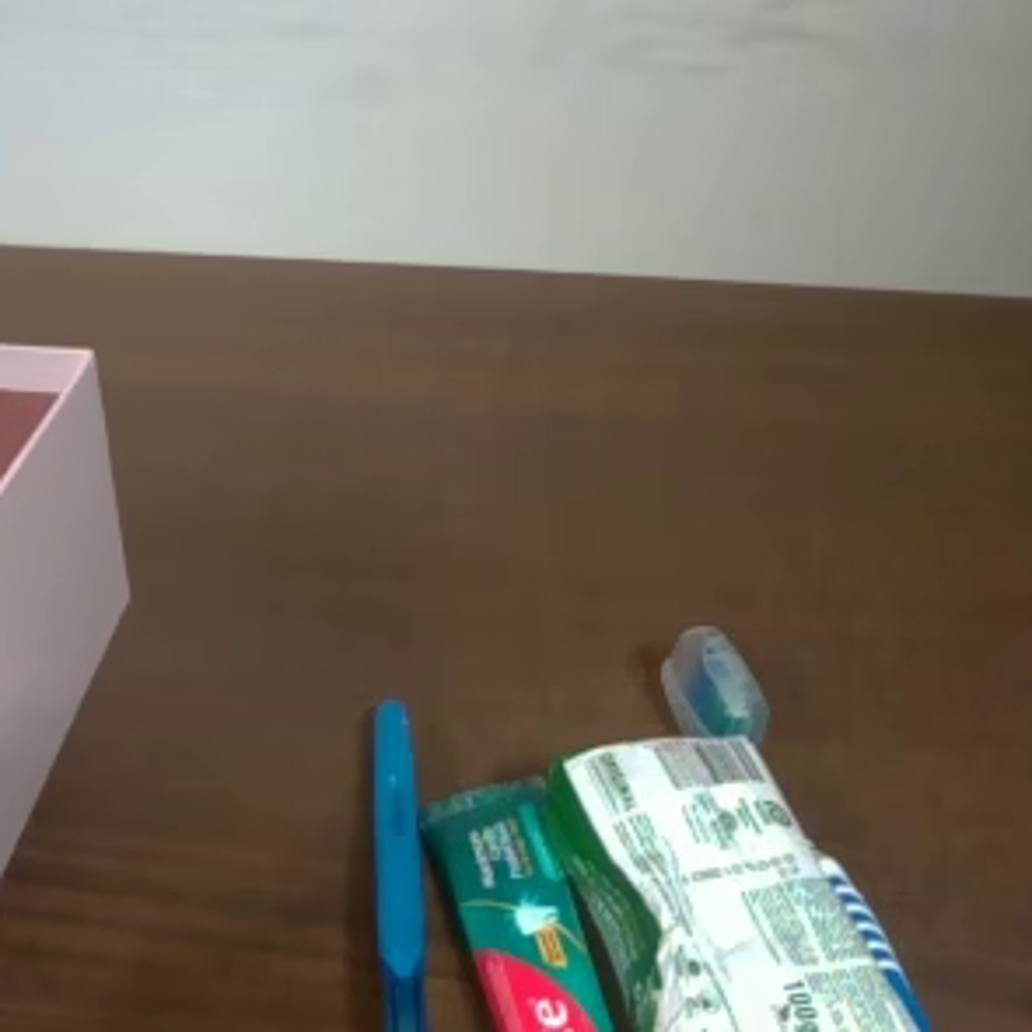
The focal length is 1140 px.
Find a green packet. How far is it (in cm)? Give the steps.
Location: (498, 869)
Edges: (468, 933), (571, 901)
Apparent size = sqrt((571 - 468)^2 + (933 - 901)^2) = 108 px
True size: about 2.5 cm
Distance = focal length * true size / apparent size = 1140 * 2.5 / 108 = 26.4 cm
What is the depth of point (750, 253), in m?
0.61
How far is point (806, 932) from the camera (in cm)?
23.9
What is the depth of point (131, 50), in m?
0.58
